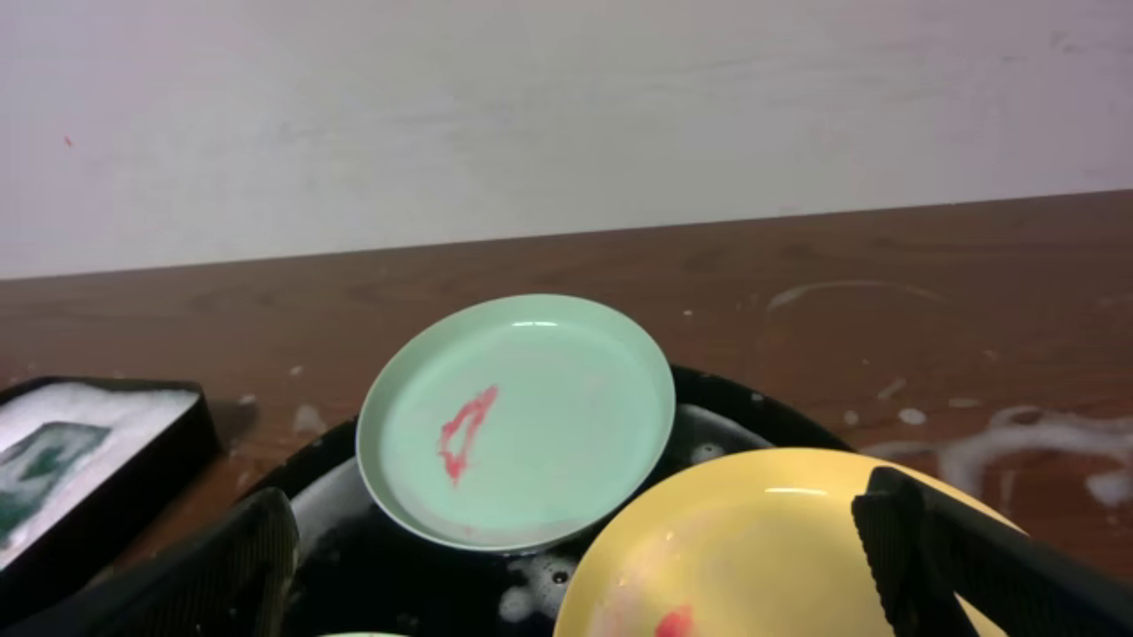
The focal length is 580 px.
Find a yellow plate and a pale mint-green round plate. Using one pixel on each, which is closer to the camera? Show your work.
Yellow plate: pixel (730, 556), depth ≈ 26.0 cm
Pale mint-green round plate: pixel (517, 416), depth ≈ 35.1 cm
Compare the depths: 26.0 < 35.1
Closer to the camera: yellow plate
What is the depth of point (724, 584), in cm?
25.1
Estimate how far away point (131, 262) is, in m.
0.734
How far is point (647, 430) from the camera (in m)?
0.321
